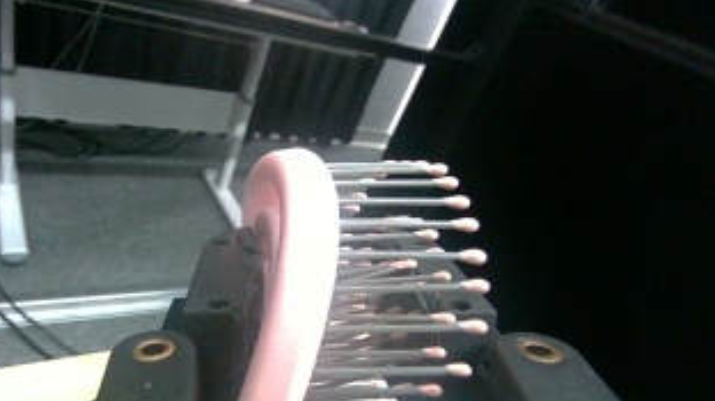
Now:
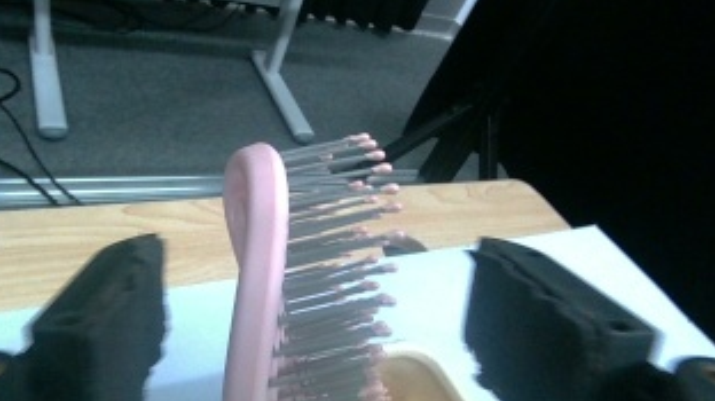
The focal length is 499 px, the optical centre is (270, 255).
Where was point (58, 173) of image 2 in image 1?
[18, 296]
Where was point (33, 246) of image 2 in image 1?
out of view
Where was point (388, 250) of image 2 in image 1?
hidden
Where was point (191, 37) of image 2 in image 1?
[147, 160]
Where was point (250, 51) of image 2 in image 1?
[202, 170]
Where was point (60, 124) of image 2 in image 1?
[21, 249]
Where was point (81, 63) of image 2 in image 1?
[43, 189]
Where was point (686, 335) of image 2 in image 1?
out of view
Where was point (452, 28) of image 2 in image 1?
[385, 139]
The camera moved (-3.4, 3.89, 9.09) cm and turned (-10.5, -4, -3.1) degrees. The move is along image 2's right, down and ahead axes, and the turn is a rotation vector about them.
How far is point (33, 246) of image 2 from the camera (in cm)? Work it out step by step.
In image 1: out of view, so can't triangulate
Estimated depth ≈ 33.3 cm
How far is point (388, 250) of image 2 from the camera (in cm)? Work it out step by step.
In image 1: hidden, so can't triangulate
Estimated depth ≈ 43.7 cm
